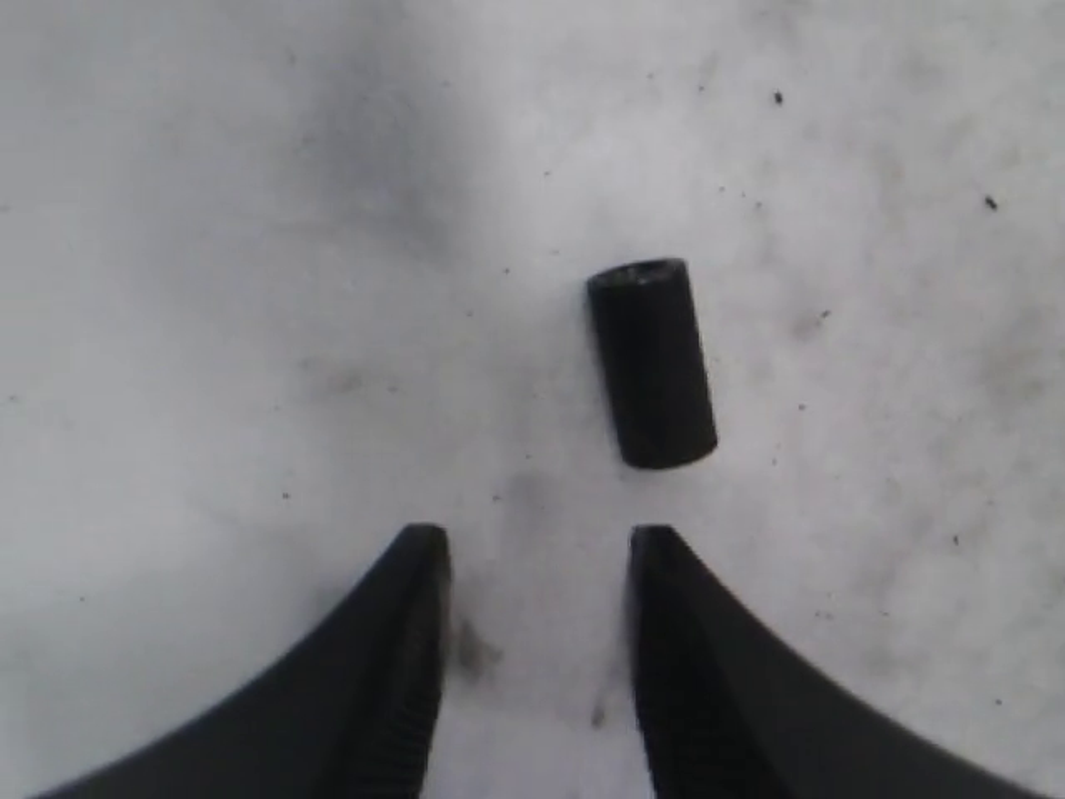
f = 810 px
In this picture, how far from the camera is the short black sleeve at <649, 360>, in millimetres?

139

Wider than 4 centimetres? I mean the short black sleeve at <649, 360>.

no

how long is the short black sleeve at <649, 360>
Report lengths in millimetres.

37

